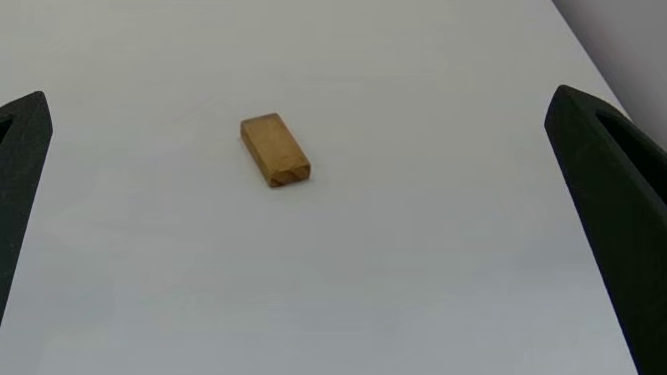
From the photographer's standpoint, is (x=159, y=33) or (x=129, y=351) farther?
(x=159, y=33)

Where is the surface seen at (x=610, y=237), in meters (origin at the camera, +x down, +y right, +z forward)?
(0.008, 0.043, 0.110)

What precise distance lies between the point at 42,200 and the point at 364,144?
230 mm

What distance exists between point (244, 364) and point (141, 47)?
1.073 feet

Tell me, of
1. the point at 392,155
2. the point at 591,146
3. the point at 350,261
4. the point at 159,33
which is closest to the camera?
the point at 591,146

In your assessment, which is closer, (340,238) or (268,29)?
(340,238)

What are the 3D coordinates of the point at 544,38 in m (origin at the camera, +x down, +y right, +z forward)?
(-0.137, 0.189, 0.612)

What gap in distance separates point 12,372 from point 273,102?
0.275 metres

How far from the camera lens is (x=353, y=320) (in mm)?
366

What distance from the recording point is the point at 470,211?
1.437 feet

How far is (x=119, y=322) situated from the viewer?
349 mm

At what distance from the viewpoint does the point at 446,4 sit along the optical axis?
2.125 feet

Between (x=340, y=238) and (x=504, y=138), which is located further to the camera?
(x=504, y=138)

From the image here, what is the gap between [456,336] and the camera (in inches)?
14.44

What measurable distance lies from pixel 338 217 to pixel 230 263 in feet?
0.258

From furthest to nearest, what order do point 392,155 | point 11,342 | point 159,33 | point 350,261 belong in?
point 159,33, point 392,155, point 350,261, point 11,342

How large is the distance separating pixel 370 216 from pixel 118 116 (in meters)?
0.209

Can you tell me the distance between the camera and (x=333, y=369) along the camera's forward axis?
34.4 centimetres

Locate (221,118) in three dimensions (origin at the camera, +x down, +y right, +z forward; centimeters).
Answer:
(-5.3, -8.7, 48.6)

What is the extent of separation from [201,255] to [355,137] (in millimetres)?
157

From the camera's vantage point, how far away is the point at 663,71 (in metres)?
0.533

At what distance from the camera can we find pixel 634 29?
0.572 meters

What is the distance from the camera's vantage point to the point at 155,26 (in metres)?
0.578
